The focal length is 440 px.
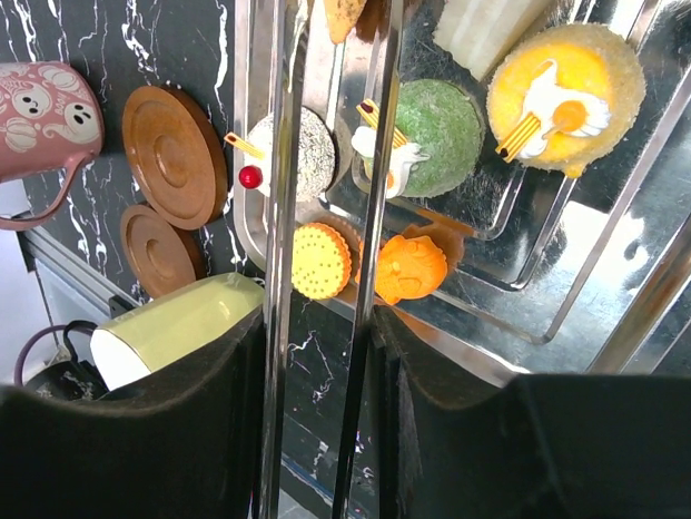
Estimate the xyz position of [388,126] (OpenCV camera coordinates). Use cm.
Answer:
(1.2, -3.6, 11.8)

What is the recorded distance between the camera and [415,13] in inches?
7.84

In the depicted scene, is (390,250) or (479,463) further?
(390,250)

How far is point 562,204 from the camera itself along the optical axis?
0.196 meters

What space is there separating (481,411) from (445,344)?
227mm

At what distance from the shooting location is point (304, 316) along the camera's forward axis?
33.1cm

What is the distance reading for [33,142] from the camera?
1.091 feet

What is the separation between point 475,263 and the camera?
9.15 inches

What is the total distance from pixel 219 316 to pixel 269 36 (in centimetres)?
17.8

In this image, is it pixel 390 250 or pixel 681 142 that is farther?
pixel 390 250

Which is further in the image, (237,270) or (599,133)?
(237,270)

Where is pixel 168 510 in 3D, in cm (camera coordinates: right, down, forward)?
(-2.5, 3.5, 6.1)

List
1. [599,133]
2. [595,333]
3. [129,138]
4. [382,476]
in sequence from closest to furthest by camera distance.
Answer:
[382,476], [599,133], [595,333], [129,138]

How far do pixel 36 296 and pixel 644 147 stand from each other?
781mm

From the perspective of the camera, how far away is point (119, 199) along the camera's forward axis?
418mm

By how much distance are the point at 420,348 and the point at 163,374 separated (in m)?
0.055

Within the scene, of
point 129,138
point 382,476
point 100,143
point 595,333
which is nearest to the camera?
point 382,476

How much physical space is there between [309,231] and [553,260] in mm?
139

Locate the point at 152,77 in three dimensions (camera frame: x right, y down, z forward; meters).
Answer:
(-0.142, -0.134, 0.320)

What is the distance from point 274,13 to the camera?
9.42 inches

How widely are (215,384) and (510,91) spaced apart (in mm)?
147

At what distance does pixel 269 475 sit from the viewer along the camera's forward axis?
4.48 inches

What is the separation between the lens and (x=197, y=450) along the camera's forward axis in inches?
2.50
